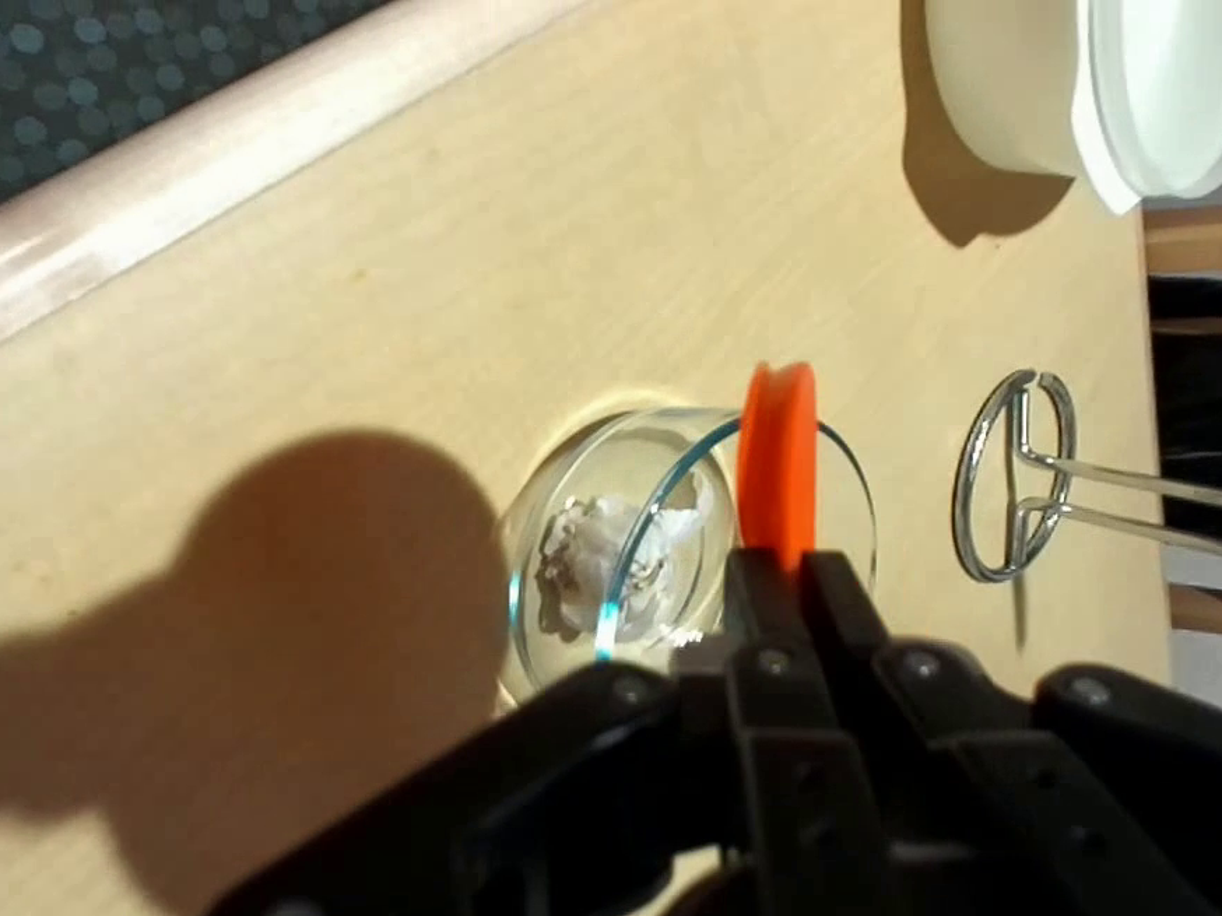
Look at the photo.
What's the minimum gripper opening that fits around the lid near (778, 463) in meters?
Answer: 0.013 m.
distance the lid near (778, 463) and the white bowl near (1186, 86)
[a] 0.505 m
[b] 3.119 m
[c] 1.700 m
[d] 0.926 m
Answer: a
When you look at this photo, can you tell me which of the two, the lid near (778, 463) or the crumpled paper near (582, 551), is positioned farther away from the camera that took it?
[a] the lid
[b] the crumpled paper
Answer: b
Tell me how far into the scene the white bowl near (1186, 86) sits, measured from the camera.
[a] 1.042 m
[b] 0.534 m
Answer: b
